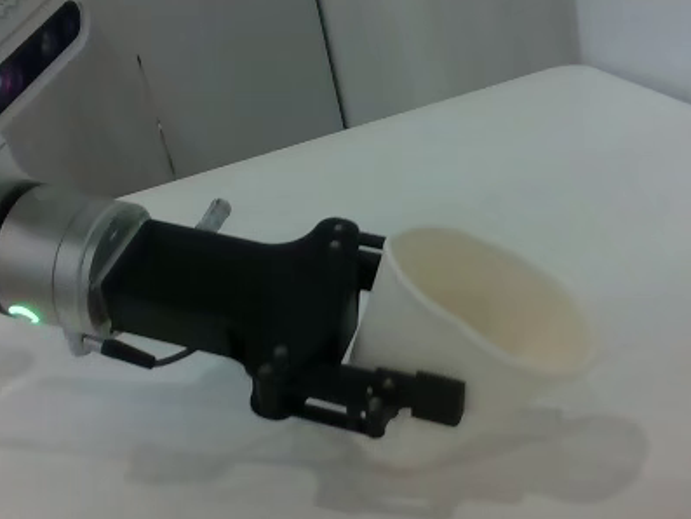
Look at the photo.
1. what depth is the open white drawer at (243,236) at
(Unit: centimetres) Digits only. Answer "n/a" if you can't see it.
n/a
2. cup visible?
yes
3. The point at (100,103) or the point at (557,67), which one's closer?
point at (557,67)
